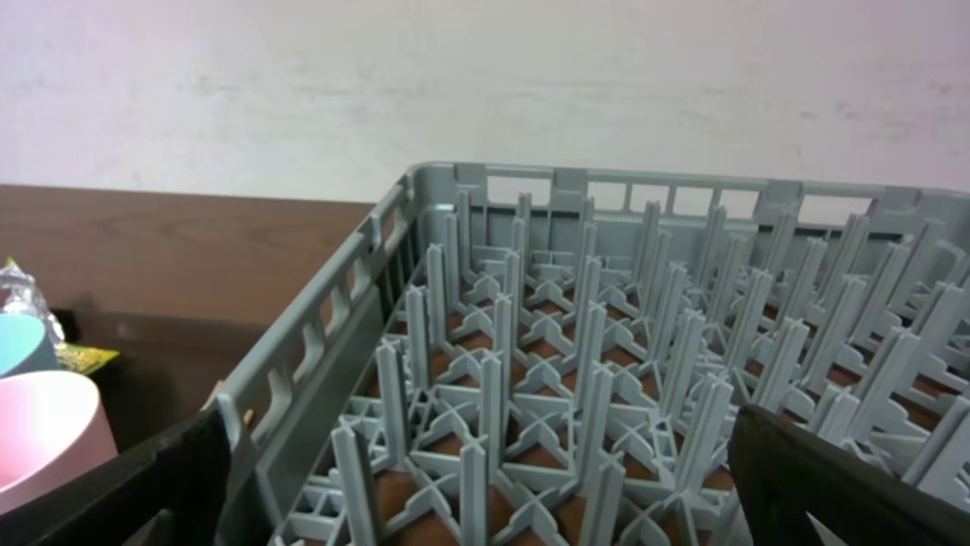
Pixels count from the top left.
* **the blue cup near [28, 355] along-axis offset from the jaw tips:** 13.3cm
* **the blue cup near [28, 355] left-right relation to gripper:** Left
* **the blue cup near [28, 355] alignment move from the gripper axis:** 22.9cm to the left and 7.0cm down
